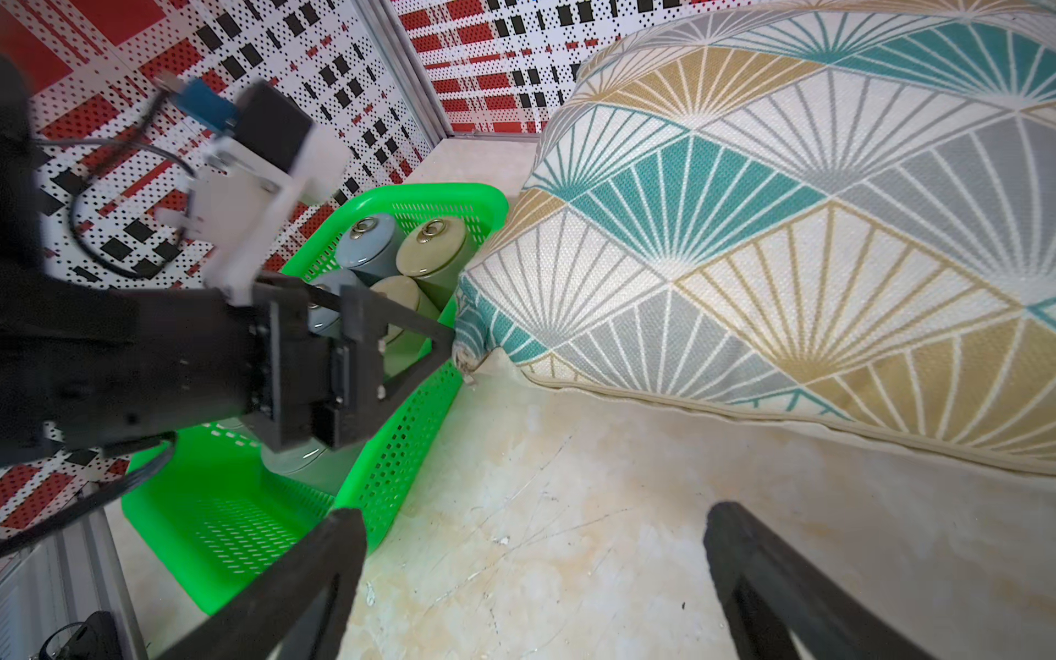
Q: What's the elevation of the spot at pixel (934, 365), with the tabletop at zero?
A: 0.13 metres
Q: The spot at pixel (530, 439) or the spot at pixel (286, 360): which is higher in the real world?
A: the spot at pixel (286, 360)
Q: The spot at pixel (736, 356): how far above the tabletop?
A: 0.13 metres
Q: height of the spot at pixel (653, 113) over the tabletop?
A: 0.19 metres
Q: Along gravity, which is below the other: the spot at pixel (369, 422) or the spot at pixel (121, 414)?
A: the spot at pixel (369, 422)
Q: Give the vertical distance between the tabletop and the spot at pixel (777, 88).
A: 0.19 metres
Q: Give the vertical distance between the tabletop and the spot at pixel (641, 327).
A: 0.13 metres
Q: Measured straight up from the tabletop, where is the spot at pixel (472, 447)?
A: 0.00 metres
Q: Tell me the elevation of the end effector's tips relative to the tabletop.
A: 0.20 metres
